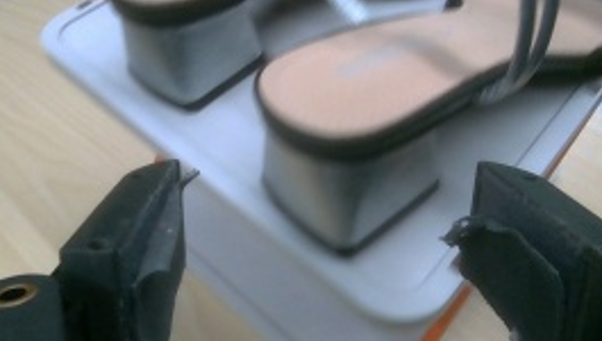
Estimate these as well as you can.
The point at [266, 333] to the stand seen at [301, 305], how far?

2.9 centimeters

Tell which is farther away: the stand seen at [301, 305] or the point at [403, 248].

The stand seen at [301, 305]

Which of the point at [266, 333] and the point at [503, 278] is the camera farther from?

The point at [266, 333]

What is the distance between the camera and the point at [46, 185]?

40.3 centimeters

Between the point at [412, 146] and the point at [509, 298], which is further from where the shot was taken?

The point at [412, 146]

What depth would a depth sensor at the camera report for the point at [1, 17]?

53.7 centimeters

